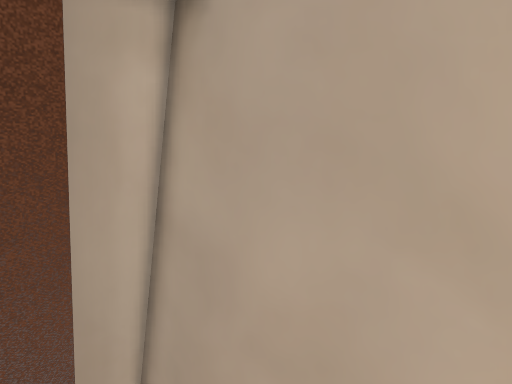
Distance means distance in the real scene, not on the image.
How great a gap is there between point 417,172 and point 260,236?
0.802 feet

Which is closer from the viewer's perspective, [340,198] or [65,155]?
[340,198]

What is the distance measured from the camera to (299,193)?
425 millimetres

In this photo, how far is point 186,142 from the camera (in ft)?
1.956

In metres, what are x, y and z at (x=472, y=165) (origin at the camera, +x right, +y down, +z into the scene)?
(0.186, -0.023, 0.283)

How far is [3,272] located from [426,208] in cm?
56.0

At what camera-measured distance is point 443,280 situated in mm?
314

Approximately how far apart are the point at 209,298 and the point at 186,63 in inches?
16.70

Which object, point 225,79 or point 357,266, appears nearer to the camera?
point 357,266

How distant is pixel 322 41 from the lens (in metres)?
0.369

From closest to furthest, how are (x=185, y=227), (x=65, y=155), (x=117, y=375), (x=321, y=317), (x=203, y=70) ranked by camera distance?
(x=321, y=317) < (x=65, y=155) < (x=203, y=70) < (x=185, y=227) < (x=117, y=375)

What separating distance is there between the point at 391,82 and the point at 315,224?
0.184 meters

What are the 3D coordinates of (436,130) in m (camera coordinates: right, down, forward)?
(0.164, -0.056, 0.299)

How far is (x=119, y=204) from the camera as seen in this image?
0.653 meters

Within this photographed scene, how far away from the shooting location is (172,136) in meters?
0.628

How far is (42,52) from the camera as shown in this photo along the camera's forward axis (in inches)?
15.54

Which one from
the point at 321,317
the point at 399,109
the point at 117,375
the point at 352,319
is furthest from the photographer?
the point at 117,375

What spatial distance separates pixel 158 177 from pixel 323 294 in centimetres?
42.6

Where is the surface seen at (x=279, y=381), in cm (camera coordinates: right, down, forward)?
(3.6, 29.3, 51.0)

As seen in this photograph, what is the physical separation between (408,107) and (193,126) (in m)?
0.365

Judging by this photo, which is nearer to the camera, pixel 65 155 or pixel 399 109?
pixel 399 109

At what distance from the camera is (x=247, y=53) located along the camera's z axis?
0.454m

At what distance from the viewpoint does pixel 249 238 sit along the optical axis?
510 millimetres
